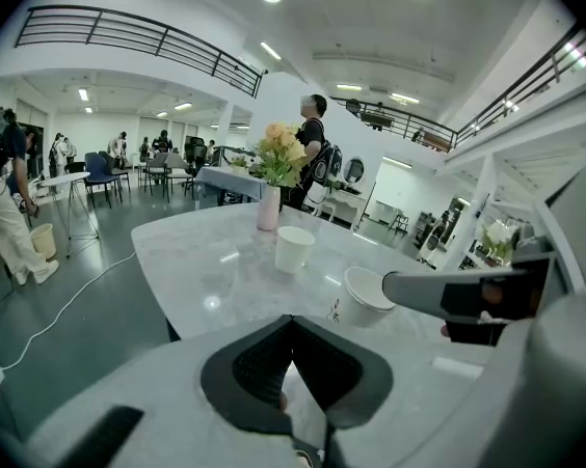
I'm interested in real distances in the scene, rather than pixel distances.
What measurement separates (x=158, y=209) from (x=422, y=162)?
625.3 cm

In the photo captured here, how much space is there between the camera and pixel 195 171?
2996mm

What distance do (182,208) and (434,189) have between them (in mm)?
6464

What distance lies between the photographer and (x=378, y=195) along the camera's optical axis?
4.73 meters

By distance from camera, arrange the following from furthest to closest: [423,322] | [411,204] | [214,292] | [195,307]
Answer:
1. [411,204]
2. [423,322]
3. [214,292]
4. [195,307]

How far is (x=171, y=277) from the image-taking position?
20.5cm

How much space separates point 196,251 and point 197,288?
101 millimetres

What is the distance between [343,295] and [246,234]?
301mm

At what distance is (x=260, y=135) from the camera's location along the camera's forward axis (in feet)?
12.58

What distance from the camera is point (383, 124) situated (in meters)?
3.82

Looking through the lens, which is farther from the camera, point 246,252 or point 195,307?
point 246,252

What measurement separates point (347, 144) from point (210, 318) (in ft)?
12.70

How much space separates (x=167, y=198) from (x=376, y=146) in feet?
14.23

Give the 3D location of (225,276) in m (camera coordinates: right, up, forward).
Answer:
(-0.113, -0.071, 0.247)

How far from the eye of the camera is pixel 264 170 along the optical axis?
379 millimetres

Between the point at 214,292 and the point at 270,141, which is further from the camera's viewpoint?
the point at 270,141

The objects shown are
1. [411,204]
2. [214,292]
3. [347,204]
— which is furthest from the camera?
[411,204]

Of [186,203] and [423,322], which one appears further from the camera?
[186,203]

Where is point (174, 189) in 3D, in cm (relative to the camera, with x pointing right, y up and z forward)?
(-264.1, 101.0, 294.7)

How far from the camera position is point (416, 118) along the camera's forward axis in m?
3.34

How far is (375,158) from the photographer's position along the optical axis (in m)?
3.08

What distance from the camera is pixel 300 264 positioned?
0.29m

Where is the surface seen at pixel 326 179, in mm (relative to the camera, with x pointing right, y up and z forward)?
(303, 498, 1359)
